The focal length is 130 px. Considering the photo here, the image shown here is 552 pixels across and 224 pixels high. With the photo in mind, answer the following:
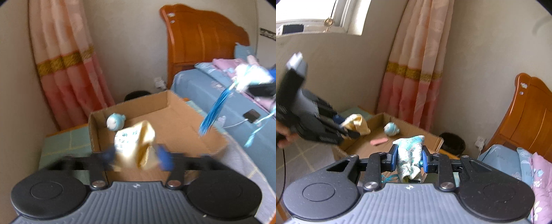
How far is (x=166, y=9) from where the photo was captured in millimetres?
759

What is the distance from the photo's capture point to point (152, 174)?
0.789 feet

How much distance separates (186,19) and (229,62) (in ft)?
1.725

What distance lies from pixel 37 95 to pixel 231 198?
2.113 feet

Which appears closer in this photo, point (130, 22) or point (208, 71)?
point (130, 22)

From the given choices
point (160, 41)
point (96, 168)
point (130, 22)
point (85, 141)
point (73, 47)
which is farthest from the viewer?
point (160, 41)

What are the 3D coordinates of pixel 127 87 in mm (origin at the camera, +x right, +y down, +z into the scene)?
(-88, -255, 1135)

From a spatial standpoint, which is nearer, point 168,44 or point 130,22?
point 130,22

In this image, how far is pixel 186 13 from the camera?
80.7cm

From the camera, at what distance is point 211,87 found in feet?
2.562

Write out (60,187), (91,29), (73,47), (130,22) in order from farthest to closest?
1. (130,22)
2. (91,29)
3. (73,47)
4. (60,187)

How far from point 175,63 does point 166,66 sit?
0.692ft

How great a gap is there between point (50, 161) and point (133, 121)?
0.281 m

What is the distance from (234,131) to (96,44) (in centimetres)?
110.0

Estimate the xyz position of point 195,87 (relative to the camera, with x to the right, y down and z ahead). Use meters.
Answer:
(0.414, -0.202, 0.818)

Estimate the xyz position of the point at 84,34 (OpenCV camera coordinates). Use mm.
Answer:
(-260, -406, 508)

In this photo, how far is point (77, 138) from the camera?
35.9 centimetres

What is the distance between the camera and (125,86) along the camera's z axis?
112.6cm

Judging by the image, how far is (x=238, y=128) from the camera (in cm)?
54.1

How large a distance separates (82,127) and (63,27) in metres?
0.458

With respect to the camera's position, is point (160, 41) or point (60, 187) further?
point (160, 41)

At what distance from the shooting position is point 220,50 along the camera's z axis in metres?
1.034

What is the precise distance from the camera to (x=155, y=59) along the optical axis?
1.084 m
